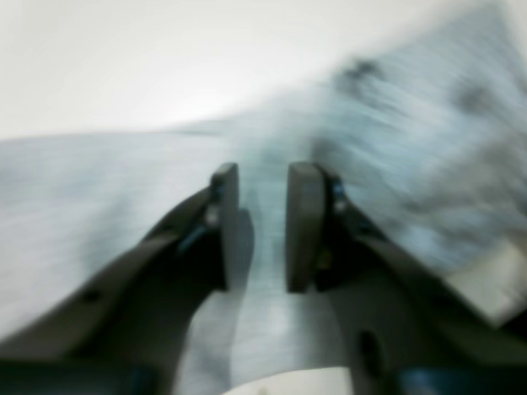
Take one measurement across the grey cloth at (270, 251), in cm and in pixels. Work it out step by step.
Physical size ≈ 18.7 cm
Edge pixels: (233, 116), (302, 368)
Apparent size = √((302 - 233)² + (368 - 116)²) = 261 px
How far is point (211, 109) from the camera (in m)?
0.210
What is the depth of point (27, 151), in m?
0.173
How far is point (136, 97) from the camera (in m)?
0.195
